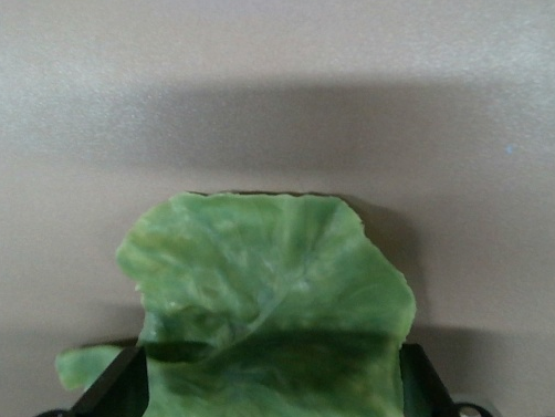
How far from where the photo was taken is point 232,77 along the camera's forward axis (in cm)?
14.6

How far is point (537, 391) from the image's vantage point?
140 millimetres

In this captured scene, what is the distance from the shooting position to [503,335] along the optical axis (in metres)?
0.14

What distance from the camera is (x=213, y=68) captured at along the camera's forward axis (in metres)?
0.15

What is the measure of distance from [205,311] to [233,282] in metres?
0.02

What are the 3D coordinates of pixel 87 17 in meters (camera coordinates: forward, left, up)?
(0.156, 0.069, 0.069)

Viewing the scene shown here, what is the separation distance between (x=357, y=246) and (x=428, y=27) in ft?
0.23

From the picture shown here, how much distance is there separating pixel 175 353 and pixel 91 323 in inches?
1.72

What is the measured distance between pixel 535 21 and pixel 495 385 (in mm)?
118

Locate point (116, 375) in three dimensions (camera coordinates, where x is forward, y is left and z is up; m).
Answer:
(0.132, 0.048, -0.050)

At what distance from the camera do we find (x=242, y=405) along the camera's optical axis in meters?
0.16

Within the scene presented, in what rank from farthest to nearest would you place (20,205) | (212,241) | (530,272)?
(20,205) → (212,241) → (530,272)

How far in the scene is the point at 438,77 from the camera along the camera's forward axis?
5.02 inches

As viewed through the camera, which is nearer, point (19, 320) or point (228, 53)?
point (228, 53)

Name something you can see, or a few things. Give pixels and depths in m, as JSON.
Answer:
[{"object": "leaf", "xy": [266, 333], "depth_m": 0.159}]

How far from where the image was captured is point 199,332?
16.7 cm

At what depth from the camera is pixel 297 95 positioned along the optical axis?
14.1cm

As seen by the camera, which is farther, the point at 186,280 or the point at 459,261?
the point at 186,280
